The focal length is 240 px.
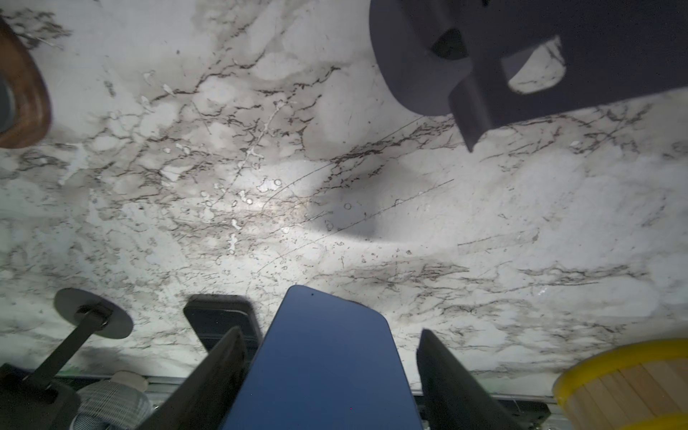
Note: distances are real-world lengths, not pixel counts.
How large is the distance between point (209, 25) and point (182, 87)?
0.04 m

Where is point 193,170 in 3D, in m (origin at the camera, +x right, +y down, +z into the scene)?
(-0.103, -0.026, 0.175)

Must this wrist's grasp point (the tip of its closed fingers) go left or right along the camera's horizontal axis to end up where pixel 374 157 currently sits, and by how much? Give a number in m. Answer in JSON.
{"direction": "right", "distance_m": 0.026}

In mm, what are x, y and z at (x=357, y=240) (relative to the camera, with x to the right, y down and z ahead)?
(18, 25, 198)

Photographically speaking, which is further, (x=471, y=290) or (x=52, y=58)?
(x=471, y=290)

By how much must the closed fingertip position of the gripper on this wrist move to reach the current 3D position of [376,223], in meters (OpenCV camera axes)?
(0.032, -0.040, 0.093)

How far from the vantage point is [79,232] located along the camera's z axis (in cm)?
21.2

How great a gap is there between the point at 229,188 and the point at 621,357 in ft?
1.34

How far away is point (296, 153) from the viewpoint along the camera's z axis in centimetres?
16.4

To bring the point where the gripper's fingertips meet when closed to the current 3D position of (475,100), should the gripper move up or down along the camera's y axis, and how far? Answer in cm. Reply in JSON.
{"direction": "up", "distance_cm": 8.8}

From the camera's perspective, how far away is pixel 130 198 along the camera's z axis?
0.625 ft

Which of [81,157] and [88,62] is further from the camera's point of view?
[81,157]

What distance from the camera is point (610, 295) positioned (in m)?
0.21

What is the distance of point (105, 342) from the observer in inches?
12.05

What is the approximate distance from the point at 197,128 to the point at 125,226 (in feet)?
0.39

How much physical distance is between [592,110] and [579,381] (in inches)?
11.34

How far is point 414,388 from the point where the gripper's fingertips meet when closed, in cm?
29.6

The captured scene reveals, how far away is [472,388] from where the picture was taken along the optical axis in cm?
6.3

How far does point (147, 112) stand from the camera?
15.6cm

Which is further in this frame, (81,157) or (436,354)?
(81,157)

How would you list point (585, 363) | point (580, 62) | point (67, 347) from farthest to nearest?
point (585, 363)
point (67, 347)
point (580, 62)

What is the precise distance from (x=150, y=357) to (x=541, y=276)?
45.5 centimetres

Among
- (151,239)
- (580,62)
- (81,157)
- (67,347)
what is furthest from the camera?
(67,347)

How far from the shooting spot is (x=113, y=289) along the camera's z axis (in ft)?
0.82

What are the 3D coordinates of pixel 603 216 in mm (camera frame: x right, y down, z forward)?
(195, 5, 174)

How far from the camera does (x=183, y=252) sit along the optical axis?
21.7 centimetres

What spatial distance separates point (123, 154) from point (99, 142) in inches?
0.64
